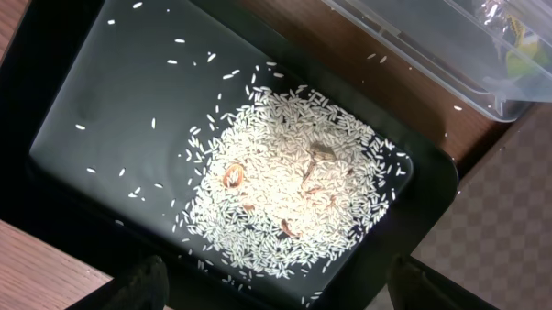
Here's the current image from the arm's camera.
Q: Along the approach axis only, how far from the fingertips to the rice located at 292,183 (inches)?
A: 4.8 in
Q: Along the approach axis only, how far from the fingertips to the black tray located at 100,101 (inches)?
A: 5.3 in
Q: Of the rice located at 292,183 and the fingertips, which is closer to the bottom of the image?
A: the fingertips
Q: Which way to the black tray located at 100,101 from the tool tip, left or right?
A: left
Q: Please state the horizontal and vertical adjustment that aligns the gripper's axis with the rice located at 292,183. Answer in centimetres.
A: right by 1.3 cm / down by 3.7 cm
